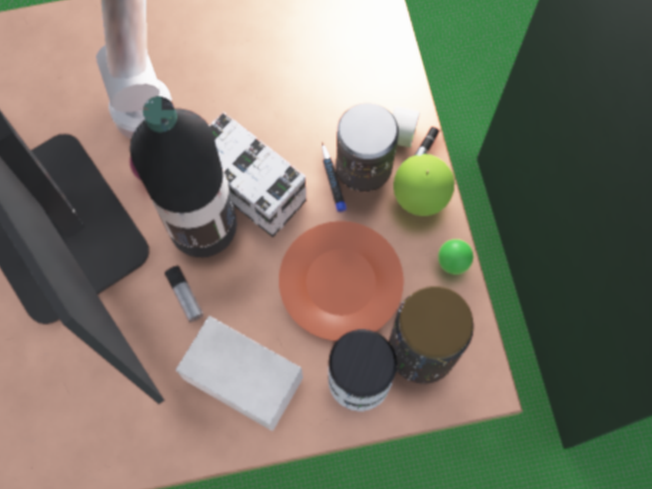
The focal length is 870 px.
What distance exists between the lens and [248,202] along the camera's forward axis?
3.414 ft

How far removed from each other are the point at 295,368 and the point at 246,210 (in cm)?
21.8

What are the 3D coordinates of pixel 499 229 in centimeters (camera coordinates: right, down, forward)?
(40.6, -3.5, 204.9)

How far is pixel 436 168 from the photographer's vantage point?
1.052 metres

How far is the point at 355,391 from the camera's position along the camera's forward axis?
0.922 metres

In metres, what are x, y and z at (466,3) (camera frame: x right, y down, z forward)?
(0.367, -0.628, 2.271)

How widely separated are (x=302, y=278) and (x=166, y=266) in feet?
0.563

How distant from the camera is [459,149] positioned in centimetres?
213.5

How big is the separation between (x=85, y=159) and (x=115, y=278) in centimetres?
17.0

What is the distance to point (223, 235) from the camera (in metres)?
1.050

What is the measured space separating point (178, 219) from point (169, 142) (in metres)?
0.147

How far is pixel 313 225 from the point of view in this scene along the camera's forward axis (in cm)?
110.0

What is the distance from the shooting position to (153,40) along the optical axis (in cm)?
118.9

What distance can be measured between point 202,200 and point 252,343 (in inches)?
7.00

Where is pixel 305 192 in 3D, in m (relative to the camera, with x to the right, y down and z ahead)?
(-0.026, -0.065, 1.079)

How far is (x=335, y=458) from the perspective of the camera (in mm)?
1895

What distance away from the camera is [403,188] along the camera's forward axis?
3.460 feet
